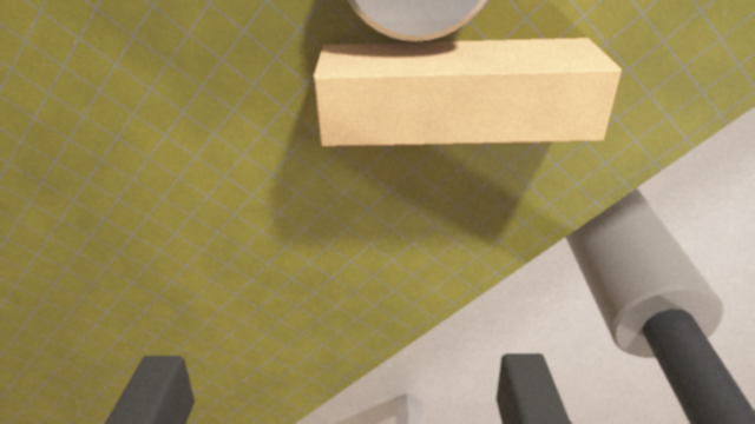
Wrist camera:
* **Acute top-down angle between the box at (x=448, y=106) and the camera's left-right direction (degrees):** 2
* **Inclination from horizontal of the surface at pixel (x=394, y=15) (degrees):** 0
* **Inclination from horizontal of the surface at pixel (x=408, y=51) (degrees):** 90
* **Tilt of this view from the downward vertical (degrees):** 36
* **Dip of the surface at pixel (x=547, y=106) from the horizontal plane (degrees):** 0
